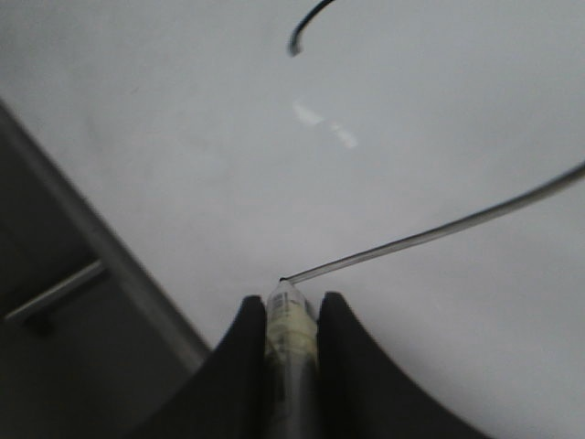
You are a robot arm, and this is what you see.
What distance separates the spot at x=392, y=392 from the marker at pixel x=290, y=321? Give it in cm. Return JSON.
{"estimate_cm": 3.2}
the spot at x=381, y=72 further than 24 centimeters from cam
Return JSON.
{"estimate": false}
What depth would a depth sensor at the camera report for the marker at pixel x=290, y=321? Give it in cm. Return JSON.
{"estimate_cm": 9.9}
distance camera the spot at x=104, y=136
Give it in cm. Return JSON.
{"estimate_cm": 24.4}
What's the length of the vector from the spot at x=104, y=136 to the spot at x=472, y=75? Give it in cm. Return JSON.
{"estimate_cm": 18.9}
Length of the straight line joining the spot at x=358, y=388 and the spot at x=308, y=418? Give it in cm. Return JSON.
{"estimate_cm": 1.0}
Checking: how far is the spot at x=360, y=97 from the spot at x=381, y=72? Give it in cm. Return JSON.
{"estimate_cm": 1.1}
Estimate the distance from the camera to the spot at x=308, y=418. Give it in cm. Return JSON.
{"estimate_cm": 7.5}
